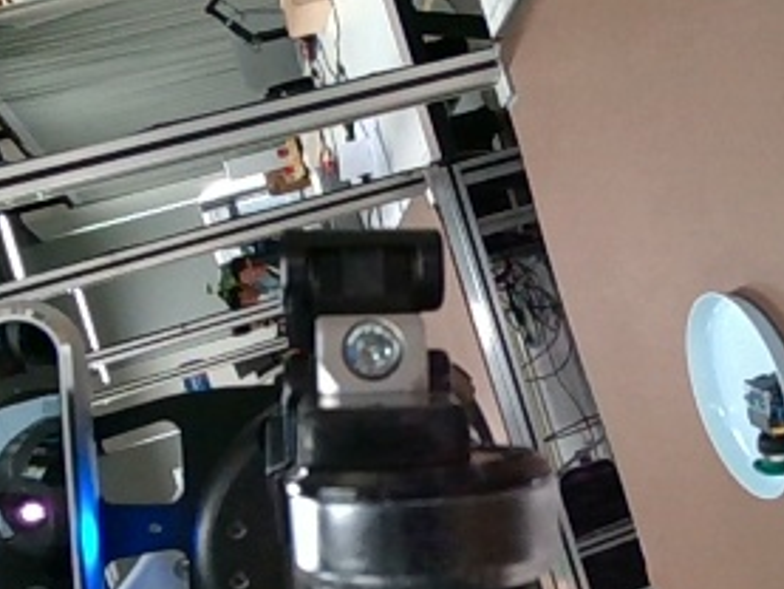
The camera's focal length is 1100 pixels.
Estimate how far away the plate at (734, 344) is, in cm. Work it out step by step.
Real span ≈ 17.8 cm
Edge pixels: (714, 294), (780, 493)
Span in the image = √((780 - 714)² + (493 - 294)²) = 210 px
Depth = focal length · real span / span in the image = 1100 · 17.8 / 210 = 93.2 cm
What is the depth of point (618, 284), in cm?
122.4
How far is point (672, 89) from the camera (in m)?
0.94
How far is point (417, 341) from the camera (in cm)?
17.0
